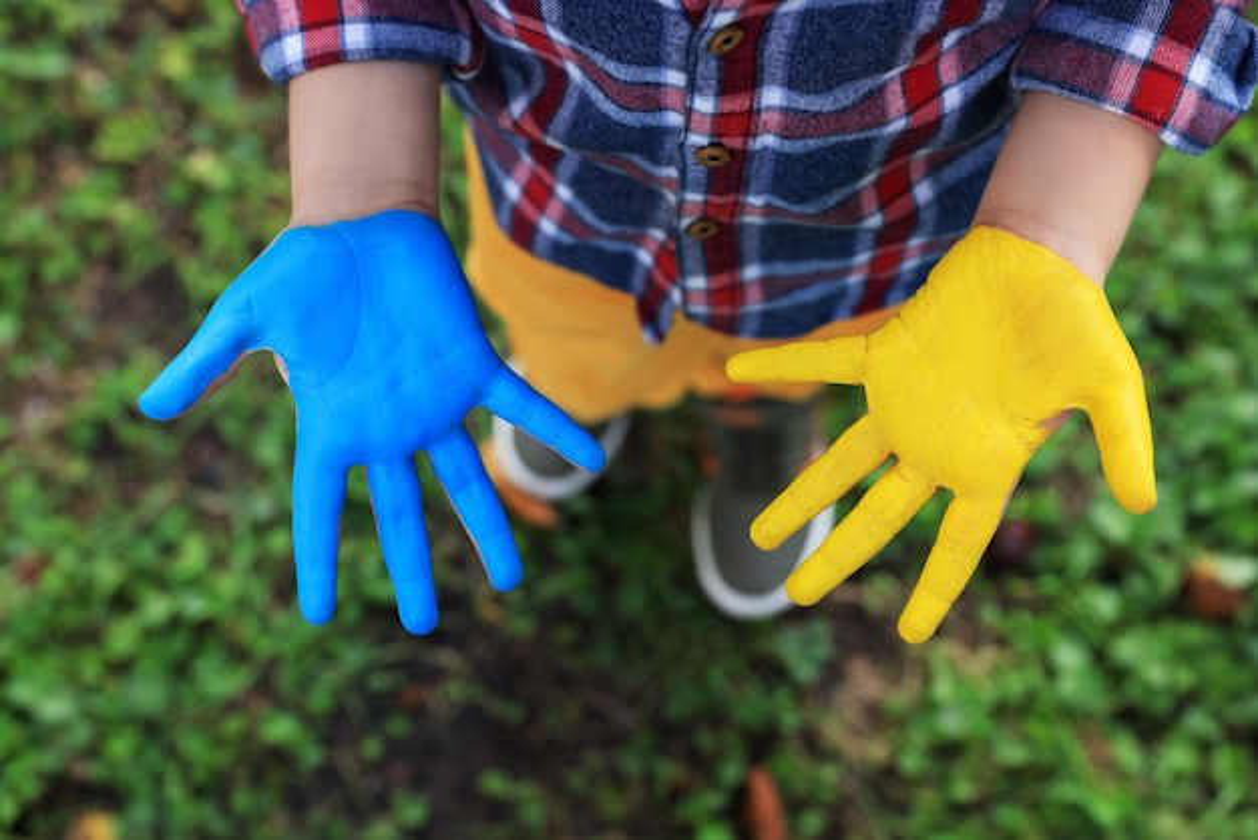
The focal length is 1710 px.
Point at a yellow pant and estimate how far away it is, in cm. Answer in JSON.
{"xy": [601, 332], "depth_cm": 70.3}
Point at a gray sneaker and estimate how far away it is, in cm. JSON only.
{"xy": [744, 495], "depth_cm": 85.7}
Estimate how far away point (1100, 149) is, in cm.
53.0
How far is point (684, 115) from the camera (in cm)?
52.9
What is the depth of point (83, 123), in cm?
98.5
